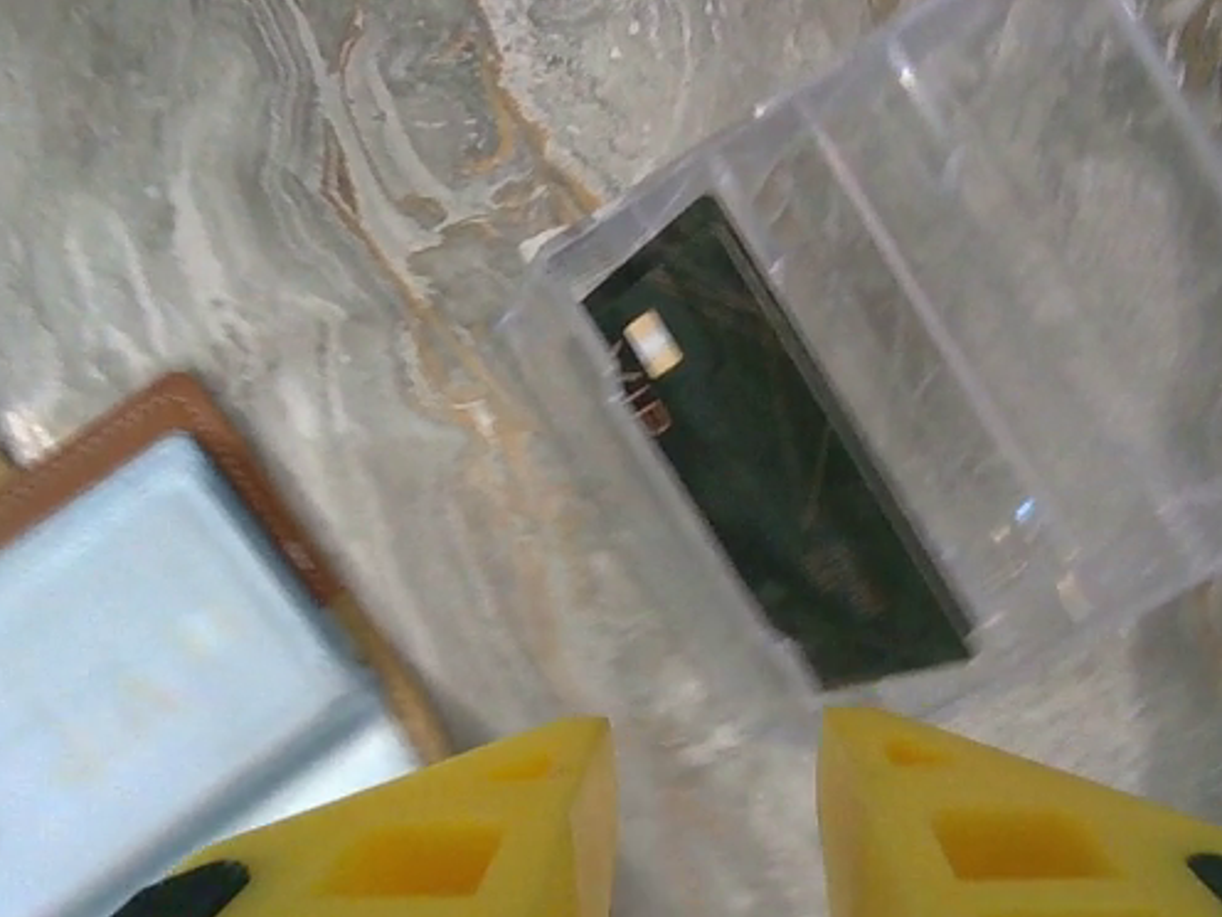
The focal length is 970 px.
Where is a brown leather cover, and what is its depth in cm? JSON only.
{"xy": [171, 405], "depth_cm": 19.7}
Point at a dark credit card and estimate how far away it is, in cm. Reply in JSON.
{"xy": [730, 393], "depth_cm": 16.7}
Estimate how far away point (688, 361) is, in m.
0.168
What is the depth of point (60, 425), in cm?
20.0
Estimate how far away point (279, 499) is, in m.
0.200
